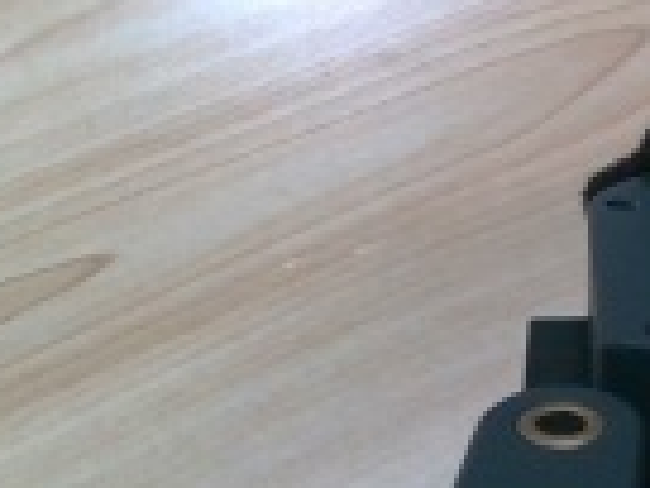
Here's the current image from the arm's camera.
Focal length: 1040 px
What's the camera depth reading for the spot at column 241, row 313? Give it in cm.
16.5
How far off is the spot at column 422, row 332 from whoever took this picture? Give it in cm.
15.8
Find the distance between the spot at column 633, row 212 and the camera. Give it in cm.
9.7
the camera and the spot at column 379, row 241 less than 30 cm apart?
yes
